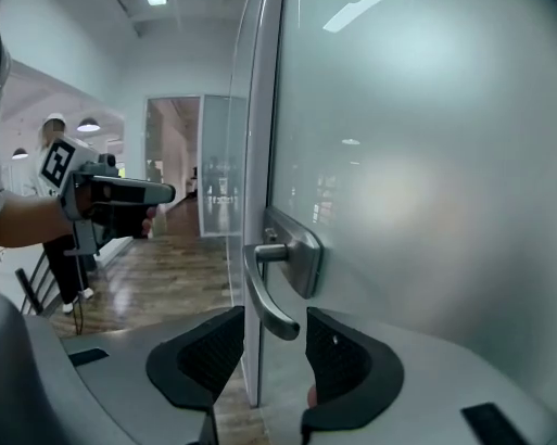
Prompt: How far from the camera would you say pixel (202, 160) is? I need it in m.
Response: 2.25 meters

Prompt: Depth estimate for pixel (212, 88), please. I need it in m.
Response: 1.92 meters

Prompt: Checking: how far is pixel (257, 179) from my camera right now? I need it in m.
Response: 0.27 meters

Prompt: I'd like to know which is nearer the camera: pixel (167, 110) or pixel (124, 157).
Response: pixel (124, 157)

Prompt: Where along the depth axis is pixel (214, 153), counting from the camera? I need it in m.
Response: 2.27 meters

Prompt: depth of pixel (203, 93)
I need it in m.
Response: 1.92 meters

